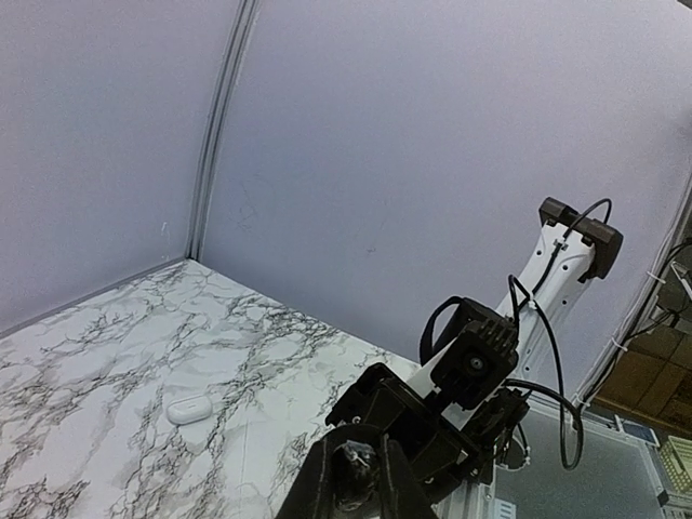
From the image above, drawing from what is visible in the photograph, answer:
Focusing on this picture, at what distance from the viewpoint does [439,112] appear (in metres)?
0.646

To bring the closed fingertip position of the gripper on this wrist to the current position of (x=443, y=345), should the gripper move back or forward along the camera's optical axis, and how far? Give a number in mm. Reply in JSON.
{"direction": "forward", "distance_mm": 200}

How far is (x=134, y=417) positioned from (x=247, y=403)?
0.558 feet

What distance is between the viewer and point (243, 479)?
38.6 cm

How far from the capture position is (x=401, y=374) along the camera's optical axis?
69.1cm

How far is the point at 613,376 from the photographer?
2.151 meters

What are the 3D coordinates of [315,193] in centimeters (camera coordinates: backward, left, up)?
(-77.4, 8.1, 15.9)

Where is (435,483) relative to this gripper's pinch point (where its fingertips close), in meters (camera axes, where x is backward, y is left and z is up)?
(-0.116, -0.054, -0.090)

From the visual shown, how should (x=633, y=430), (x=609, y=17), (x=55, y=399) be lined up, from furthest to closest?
(x=633, y=430) → (x=609, y=17) → (x=55, y=399)

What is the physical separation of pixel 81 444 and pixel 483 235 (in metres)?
0.746

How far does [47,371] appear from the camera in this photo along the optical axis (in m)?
0.400

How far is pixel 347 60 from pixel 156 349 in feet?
2.165

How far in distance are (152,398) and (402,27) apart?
2.584 ft

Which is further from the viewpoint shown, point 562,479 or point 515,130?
point 515,130

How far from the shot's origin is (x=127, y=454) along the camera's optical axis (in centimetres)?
35.2

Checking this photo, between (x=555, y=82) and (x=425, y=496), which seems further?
(x=555, y=82)

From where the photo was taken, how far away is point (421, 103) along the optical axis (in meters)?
0.652

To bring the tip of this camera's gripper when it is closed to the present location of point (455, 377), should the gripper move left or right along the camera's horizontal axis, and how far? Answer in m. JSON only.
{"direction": "right", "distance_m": 0.058}

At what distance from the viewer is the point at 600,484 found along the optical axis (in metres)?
0.490

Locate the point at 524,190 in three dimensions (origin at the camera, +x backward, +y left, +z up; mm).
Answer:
(-632, -327, 145)

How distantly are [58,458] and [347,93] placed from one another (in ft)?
2.576

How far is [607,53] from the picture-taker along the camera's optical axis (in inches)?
19.56

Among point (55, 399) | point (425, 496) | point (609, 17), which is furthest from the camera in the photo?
point (609, 17)

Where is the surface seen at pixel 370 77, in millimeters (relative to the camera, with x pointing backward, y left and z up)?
(-667, -35, 381)

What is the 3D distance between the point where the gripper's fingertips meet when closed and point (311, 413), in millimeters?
473

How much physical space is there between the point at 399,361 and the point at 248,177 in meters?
0.535

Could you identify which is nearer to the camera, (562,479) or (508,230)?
(562,479)
